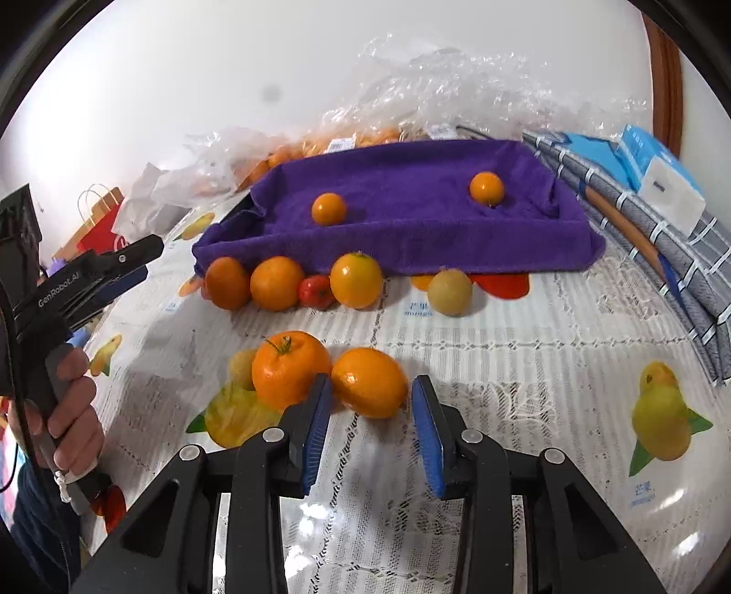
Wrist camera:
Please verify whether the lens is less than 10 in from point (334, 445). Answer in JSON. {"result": true}
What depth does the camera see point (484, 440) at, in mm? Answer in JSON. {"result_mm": 71}
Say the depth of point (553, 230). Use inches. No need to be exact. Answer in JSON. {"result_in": 6}
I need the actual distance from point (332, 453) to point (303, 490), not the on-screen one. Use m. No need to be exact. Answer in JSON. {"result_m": 0.06}
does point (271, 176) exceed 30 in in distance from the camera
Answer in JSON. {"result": false}
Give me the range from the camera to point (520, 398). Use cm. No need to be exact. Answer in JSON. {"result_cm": 12}
